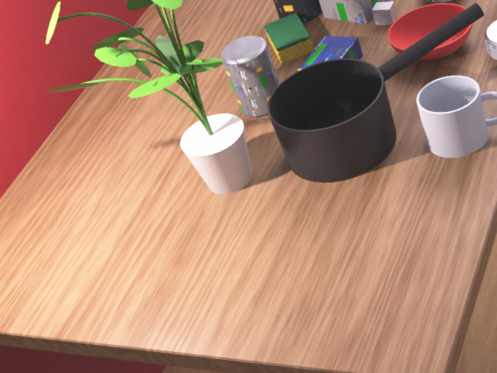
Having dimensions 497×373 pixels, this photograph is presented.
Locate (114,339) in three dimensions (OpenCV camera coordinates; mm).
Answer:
(-175, 199, 1339)

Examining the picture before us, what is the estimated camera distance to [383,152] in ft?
4.74

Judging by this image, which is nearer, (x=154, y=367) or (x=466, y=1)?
(x=466, y=1)

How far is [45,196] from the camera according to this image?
1.64 m

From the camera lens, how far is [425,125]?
140.1 cm

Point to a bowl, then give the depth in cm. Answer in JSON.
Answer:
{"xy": [425, 24], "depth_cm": 165.9}

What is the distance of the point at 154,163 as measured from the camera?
162.0 cm

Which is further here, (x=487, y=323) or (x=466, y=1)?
(x=487, y=323)

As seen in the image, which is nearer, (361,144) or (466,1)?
(361,144)

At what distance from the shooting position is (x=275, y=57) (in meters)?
1.75

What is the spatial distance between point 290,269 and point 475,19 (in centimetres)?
44.9

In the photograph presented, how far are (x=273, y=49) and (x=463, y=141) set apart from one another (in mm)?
487

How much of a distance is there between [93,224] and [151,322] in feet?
0.85

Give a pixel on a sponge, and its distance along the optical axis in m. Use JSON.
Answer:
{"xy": [289, 38], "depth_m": 1.722}

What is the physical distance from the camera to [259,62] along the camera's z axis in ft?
5.15

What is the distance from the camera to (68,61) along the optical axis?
183.0 centimetres

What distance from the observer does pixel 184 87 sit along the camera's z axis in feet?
4.60

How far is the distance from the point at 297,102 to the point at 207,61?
0.24 m

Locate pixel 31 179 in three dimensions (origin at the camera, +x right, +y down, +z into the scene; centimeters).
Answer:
(-35.8, -1.1, 169.5)
